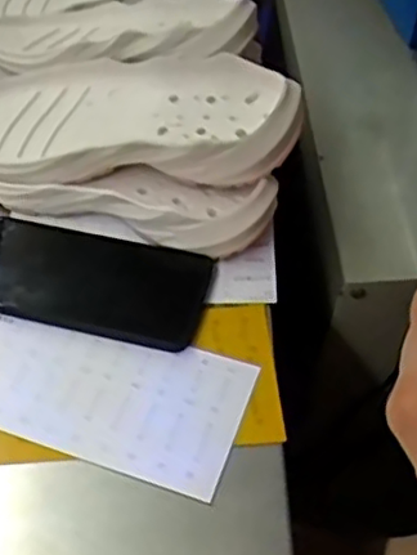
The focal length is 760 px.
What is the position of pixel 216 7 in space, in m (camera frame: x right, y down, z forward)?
(0.005, -0.204, 0.590)

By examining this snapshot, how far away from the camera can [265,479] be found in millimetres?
430

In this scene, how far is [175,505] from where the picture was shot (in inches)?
16.60

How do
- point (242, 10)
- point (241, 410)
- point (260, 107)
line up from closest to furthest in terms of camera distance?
point (241, 410) → point (260, 107) → point (242, 10)

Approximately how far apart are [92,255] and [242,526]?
0.20m

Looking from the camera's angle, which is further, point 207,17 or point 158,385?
point 207,17

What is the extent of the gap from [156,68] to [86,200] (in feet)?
0.34

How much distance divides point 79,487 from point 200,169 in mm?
219

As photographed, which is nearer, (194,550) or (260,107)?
(194,550)

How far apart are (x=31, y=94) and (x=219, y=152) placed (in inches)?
7.03

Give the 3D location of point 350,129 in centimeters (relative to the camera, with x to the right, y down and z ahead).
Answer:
(12.2, -12.7, 67.8)

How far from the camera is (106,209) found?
533 millimetres

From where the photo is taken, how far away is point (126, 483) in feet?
1.41

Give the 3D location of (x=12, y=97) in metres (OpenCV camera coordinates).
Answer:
(-0.152, -0.138, 0.584)

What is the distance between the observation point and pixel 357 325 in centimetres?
61.2

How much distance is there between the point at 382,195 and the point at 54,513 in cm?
37.9

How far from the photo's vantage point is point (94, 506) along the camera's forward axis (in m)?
0.42

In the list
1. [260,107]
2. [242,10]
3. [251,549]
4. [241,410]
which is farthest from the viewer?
[242,10]

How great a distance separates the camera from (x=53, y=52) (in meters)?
0.58

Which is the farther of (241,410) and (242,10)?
(242,10)

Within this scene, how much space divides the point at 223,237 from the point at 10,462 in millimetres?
201

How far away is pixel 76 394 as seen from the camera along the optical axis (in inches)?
18.41

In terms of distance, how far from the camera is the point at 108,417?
1.496 feet
